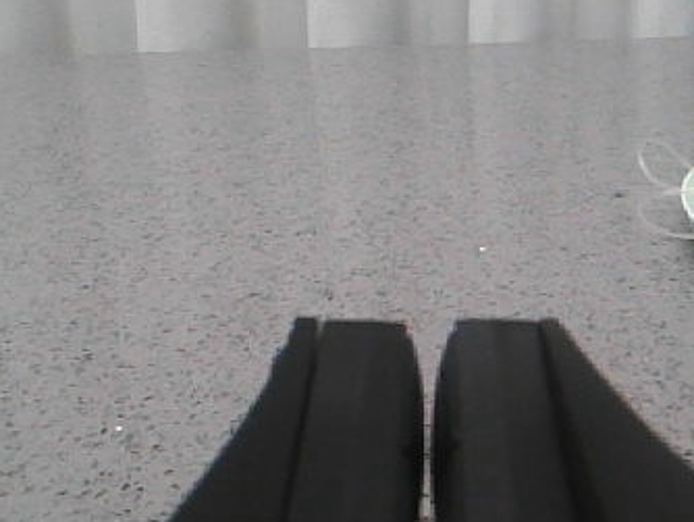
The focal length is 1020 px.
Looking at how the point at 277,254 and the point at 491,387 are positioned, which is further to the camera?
the point at 277,254

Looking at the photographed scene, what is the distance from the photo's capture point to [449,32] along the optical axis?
78.9cm

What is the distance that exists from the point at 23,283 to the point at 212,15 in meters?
0.429

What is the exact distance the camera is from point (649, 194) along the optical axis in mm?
462

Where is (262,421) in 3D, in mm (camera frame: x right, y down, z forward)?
(-8, 14, 96)

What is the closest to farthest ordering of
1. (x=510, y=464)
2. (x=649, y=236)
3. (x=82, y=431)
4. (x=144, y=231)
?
(x=510, y=464) → (x=82, y=431) → (x=649, y=236) → (x=144, y=231)

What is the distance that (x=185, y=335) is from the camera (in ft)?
1.217

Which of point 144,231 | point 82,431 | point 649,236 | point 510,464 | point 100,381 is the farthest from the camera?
point 144,231

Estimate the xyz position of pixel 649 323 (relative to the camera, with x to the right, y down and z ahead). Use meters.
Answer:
(0.105, 0.022, 0.353)

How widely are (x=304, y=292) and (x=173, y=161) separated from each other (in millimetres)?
185

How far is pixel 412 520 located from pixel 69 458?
0.783 ft

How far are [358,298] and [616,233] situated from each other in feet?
0.389

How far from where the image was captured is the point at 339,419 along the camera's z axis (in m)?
0.097

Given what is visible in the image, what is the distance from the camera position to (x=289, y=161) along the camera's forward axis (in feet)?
1.768

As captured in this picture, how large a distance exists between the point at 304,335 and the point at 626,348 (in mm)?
247

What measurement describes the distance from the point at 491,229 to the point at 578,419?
0.349 metres

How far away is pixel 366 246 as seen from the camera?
1.411 feet

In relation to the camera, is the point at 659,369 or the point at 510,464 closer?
the point at 510,464

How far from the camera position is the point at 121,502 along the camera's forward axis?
0.287 m

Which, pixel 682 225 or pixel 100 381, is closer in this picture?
pixel 100 381

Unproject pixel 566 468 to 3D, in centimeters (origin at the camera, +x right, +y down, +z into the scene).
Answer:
(1.9, 1.8, 9.1)

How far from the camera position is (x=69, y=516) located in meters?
0.284

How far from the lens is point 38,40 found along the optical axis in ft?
2.695
